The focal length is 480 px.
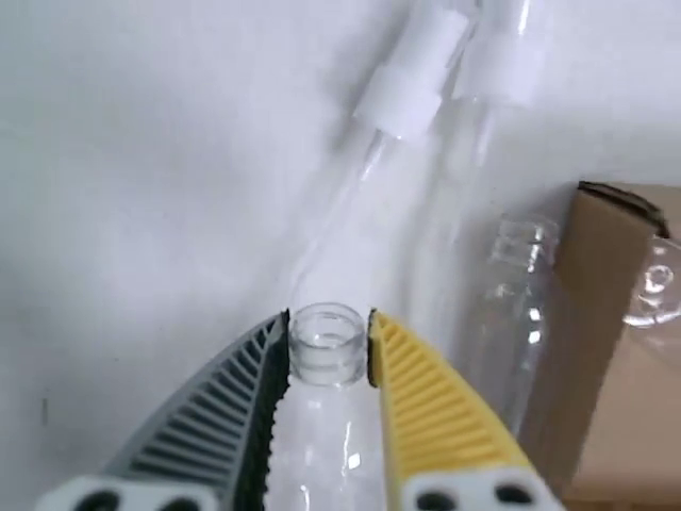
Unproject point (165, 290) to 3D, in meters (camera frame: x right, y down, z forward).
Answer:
(-0.069, 0.013, 0.188)

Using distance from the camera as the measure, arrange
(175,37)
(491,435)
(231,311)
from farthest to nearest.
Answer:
(231,311)
(175,37)
(491,435)

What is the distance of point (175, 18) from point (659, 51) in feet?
0.535

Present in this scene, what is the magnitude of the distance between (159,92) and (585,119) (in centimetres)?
14.9

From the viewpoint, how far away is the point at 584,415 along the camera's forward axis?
16.9 cm

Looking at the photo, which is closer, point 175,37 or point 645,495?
point 175,37

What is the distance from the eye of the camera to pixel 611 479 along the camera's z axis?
0.697 feet

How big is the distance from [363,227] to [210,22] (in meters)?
0.086

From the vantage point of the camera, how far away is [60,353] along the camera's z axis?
196mm

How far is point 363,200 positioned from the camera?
7.01 inches

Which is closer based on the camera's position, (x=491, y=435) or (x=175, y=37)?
(x=491, y=435)

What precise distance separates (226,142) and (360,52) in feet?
0.182

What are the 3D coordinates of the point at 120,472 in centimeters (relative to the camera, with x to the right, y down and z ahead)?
(-3.6, 3.6, 8.0)

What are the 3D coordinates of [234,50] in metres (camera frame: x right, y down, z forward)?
(-0.036, -0.069, 0.161)

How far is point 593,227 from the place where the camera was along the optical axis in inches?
6.39

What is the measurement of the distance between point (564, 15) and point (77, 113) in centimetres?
16.8

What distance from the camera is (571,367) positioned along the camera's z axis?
0.580 ft

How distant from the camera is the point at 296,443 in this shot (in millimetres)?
212

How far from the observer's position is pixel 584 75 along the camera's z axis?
0.165m

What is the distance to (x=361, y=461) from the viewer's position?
21.6 cm

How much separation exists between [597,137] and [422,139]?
0.062 meters

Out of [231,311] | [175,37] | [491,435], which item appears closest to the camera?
[491,435]

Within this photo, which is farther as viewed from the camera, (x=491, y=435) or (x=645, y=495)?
(x=645, y=495)
